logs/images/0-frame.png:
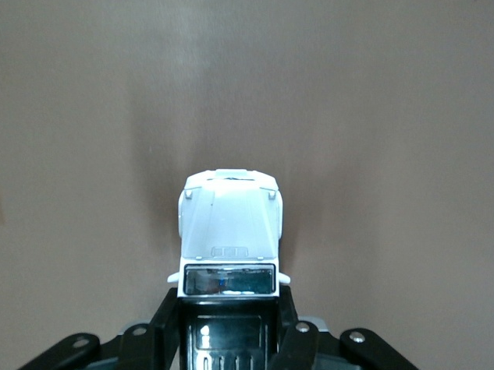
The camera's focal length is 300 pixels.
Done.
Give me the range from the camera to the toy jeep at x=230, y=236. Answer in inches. 5.3
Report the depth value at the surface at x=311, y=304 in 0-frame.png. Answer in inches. 7.0
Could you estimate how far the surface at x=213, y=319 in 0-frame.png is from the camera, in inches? 5.2
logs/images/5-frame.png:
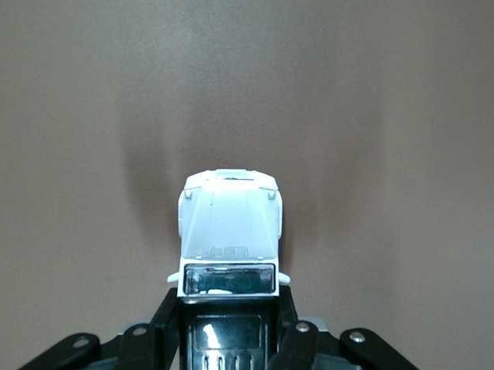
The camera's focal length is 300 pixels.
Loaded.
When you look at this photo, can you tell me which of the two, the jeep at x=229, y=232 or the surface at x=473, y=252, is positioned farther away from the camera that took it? surface at x=473, y=252
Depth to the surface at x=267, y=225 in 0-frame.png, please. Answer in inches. 5.4
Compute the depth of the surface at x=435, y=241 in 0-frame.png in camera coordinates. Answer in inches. 6.9
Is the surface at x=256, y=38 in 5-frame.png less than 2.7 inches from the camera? no
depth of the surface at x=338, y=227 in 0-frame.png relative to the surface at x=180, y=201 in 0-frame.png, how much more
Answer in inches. 1.1
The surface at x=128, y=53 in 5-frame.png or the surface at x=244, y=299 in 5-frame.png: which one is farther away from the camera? surface at x=128, y=53 in 5-frame.png
